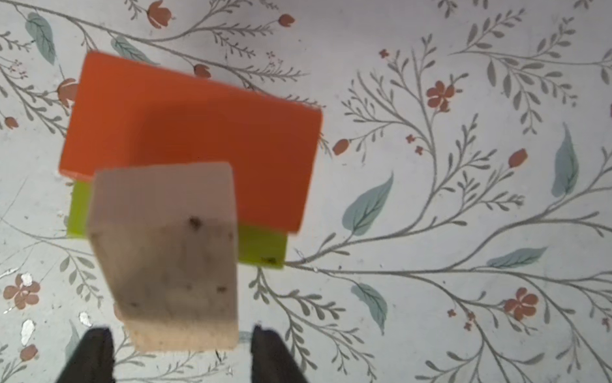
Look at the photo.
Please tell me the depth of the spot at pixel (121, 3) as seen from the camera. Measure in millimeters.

173 mm

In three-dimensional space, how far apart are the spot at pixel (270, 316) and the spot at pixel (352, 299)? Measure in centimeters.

4 cm

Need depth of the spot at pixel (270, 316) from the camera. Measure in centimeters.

23 cm

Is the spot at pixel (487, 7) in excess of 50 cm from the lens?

No

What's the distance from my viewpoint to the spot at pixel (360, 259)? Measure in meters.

0.24 m

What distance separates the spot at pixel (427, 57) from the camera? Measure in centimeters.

22 cm

